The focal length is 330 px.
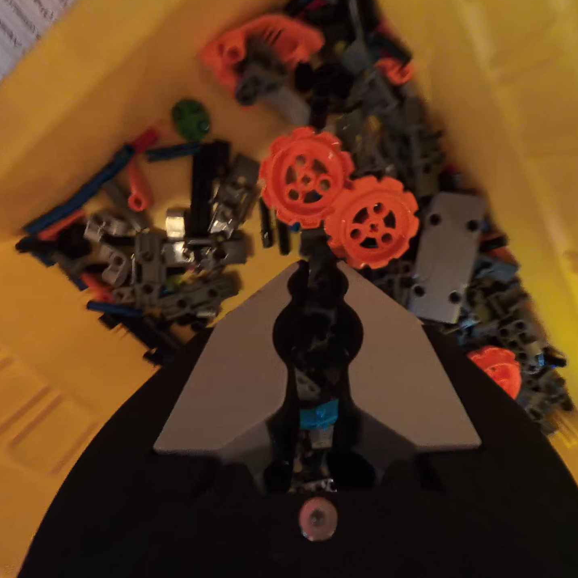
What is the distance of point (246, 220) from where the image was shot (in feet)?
0.528

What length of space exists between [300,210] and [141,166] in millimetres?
80

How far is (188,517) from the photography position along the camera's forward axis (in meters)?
0.052

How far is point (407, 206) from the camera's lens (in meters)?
0.121

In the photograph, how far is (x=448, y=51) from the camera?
0.100 metres

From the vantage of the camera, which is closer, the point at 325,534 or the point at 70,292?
the point at 325,534

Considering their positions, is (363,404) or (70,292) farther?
(70,292)

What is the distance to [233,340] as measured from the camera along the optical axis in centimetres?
9.2

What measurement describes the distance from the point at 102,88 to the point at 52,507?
0.358ft

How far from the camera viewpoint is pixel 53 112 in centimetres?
10.6

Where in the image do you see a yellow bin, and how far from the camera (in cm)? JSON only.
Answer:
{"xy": [565, 113], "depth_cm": 7.6}

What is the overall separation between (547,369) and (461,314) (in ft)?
0.247

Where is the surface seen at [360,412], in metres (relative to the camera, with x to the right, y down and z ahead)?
(0.016, 0.027, 0.069)

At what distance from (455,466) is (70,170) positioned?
0.531 ft

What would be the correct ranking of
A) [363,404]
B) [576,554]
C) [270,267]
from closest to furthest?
[576,554]
[363,404]
[270,267]

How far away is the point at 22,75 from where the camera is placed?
103mm

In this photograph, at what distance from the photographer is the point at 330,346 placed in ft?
0.549

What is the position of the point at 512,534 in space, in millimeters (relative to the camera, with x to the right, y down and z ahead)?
(34, 37, 45)
